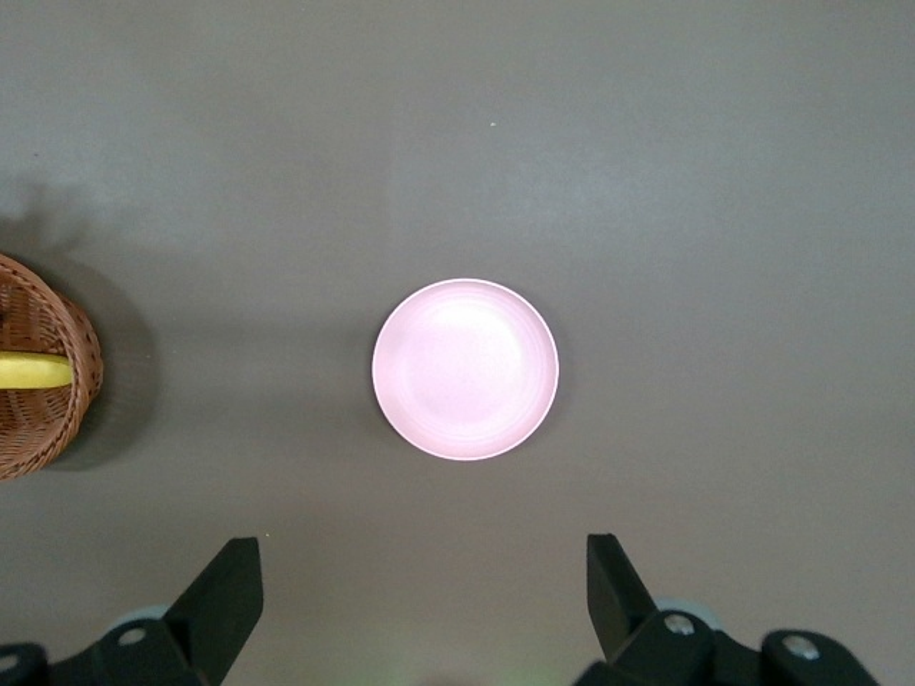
Input: How close are the fingertips to the pink plate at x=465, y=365, distance-wise? Give it in cm. Round it. Number only.
Output: 44
